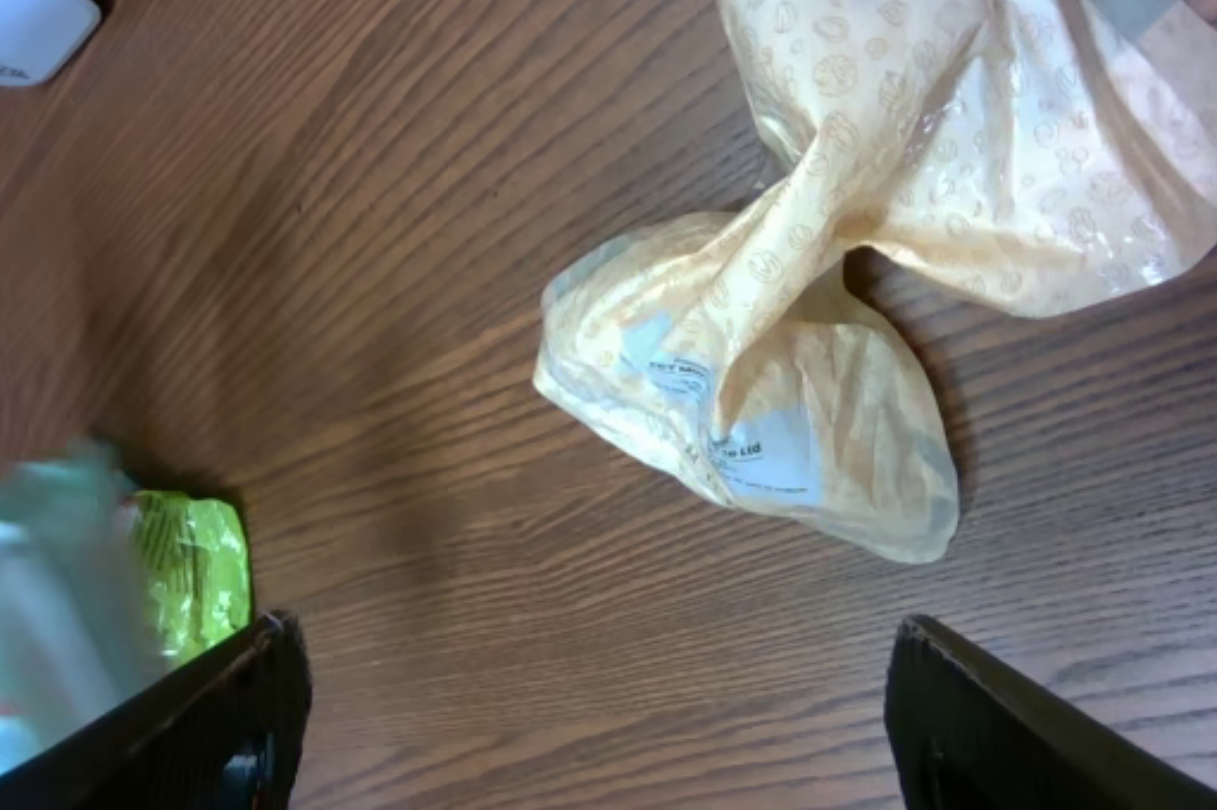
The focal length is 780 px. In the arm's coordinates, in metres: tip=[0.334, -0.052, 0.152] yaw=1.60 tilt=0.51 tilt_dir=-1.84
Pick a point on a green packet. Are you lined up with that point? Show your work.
Green packet: at (189, 537)
Spot straight below the gripper: (809, 411)
Error right in the picture ~ -0.330 m
Error up in the picture ~ -0.139 m
Picture right, in the arm's axes = (cos(yaw), sin(yaw)) = (cos(1.60), sin(1.60)) = (-0.029, 1.000)
Picture up, in the arm's axes = (-sin(yaw), cos(yaw)) = (-1.000, -0.029)
Move = error right * picture right + error up * picture up = -0.330 * (-0.029, 1.000) + (-0.139) * (-1.000, -0.029) = (0.149, -0.326) m
Target = tip + move = (0.334, -0.052) + (0.149, -0.326) = (0.483, -0.378) m
Distance to move = sqrt(0.149**2 + (-0.326)**2) = 0.358 m
Lined up (within 0.02 m)? 0.358 >= 0.02, so no
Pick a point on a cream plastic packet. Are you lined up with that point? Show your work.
Cream plastic packet: at (1025, 132)
Spot straight below the gripper: (809, 411)
Error right in the picture ~ 0.037 m
Error up in the picture ~ 0.065 m
Picture right, in the arm's axes = (cos(yaw), sin(yaw)) = (cos(1.60), sin(1.60)) = (-0.029, 1.000)
Picture up, in the arm's axes = (-sin(yaw), cos(yaw)) = (-1.000, -0.029)
Move = error right * picture right + error up * picture up = 0.037 * (-0.029, 1.000) + 0.065 * (-1.000, -0.029) = (-0.066, 0.035) m
Target = tip + move = (0.334, -0.052) + (-0.066, 0.035) = (0.268, -0.017) m
Distance to move = sqrt((-0.066)**2 + 0.035**2) = 0.075 m
Lined up (within 0.02 m)? 0.075 >= 0.02, so no
